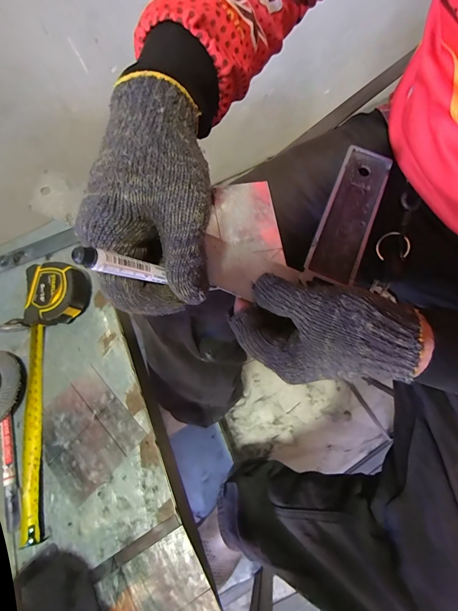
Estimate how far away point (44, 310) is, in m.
0.34
